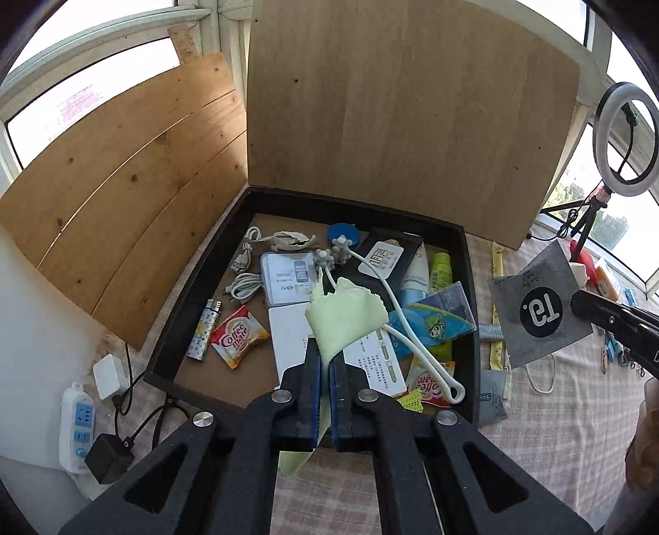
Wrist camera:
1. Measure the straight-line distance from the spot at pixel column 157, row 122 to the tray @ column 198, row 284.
23.8 cm
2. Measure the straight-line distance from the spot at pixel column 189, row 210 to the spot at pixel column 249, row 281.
15.9 cm
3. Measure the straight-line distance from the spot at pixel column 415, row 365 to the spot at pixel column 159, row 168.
41.3 cm
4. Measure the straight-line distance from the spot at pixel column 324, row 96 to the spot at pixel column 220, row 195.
24.0 cm
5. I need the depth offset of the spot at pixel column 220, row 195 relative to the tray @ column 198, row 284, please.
11.1 cm
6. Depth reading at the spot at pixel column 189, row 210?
33.5 cm
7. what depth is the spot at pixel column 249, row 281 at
30.2 cm
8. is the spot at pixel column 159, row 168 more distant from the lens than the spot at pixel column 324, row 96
No
